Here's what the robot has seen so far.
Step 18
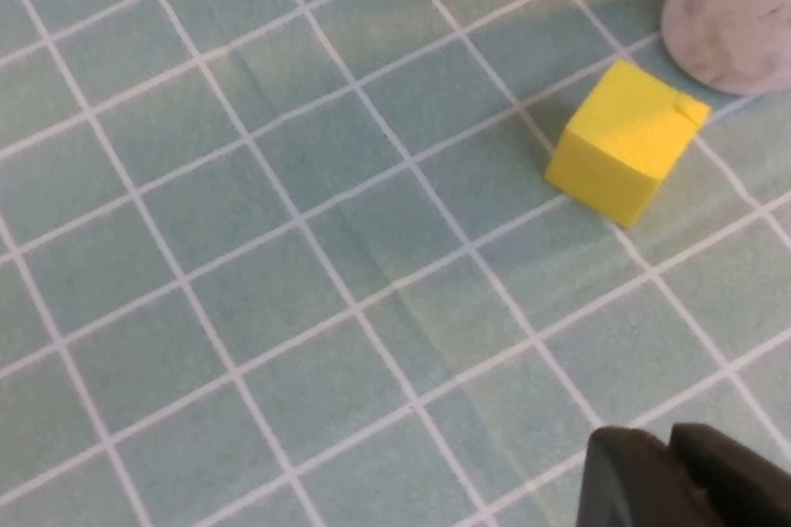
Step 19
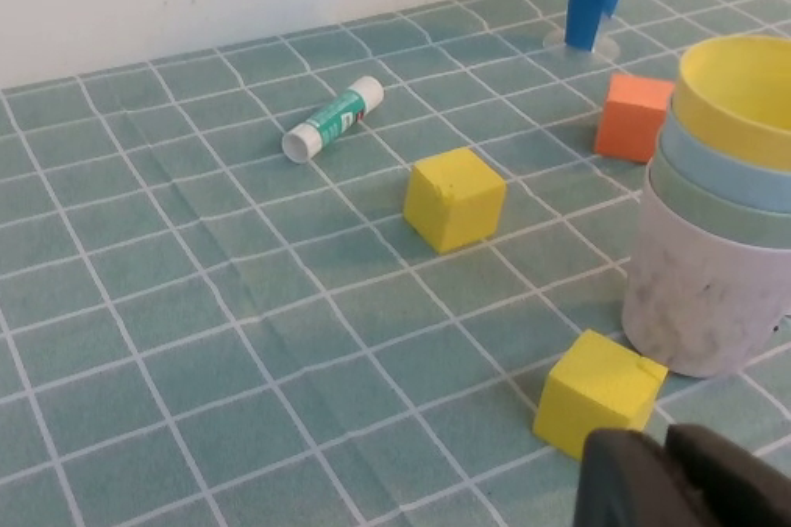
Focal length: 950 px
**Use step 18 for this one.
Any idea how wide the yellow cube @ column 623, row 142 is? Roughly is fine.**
I'd put it at 4 cm.

